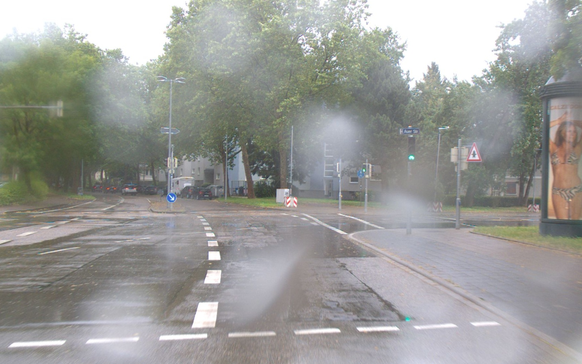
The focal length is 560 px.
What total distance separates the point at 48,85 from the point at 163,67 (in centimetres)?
853

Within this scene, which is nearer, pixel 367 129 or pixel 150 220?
pixel 150 220

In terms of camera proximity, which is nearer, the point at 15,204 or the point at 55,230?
the point at 55,230

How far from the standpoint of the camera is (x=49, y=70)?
45.7 m

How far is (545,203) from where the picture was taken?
651 inches

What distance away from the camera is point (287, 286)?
8766 mm

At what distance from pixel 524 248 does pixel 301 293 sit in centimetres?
782

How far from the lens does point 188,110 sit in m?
47.3

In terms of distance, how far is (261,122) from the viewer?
46.5 metres

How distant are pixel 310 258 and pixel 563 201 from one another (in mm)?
8583

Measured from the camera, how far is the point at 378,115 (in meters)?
42.4

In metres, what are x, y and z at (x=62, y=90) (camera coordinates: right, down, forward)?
(-17.29, -6.59, 43.20)

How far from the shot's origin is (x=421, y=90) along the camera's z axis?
6756cm

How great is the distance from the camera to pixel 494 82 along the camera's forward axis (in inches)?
2132

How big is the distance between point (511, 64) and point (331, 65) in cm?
1645

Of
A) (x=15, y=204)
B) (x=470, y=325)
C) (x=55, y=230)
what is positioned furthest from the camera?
(x=15, y=204)

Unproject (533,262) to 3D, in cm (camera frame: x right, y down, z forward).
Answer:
(491, 156, 1120)

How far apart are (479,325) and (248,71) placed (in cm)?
4006

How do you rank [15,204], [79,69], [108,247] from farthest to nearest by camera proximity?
[79,69] → [15,204] → [108,247]

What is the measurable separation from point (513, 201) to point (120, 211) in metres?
48.1

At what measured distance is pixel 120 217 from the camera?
92.8ft

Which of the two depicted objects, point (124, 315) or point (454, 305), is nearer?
point (124, 315)

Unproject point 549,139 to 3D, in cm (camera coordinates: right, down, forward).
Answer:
(771, -122, 1649)
